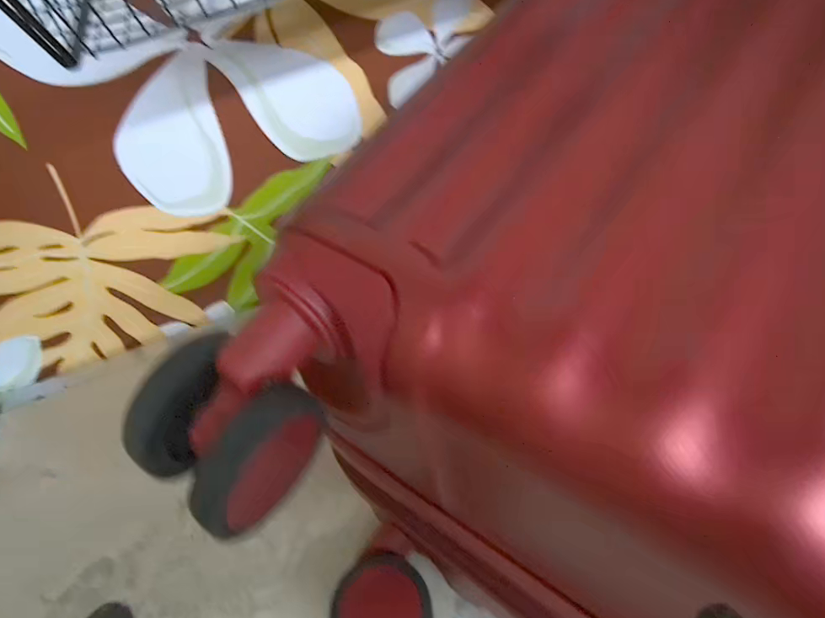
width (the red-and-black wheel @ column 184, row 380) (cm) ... 2.0
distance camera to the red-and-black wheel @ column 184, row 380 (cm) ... 18.2
